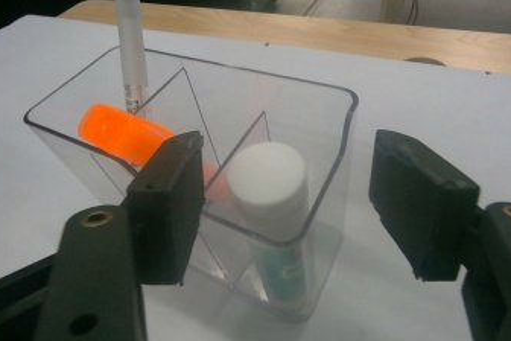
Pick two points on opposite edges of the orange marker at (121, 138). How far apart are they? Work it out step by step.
Physical size ≈ 1.6 cm
Edges: (114, 156), (133, 115)
Size in pixels = sqrt((133 - 114)^2 + (156 - 115)^2) = 45 px
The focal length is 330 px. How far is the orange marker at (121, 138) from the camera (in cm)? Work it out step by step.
Distance from the camera = focal length * physical size / size in pixels = 330 * 1.6 / 45 = 11.7 cm
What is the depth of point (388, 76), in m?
0.287
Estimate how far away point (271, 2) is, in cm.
183.6
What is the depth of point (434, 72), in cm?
28.3
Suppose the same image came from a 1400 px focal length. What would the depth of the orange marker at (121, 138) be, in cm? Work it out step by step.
Distance from the camera = focal length * physical size / size in pixels = 1400 * 1.6 / 45 = 49.8 cm
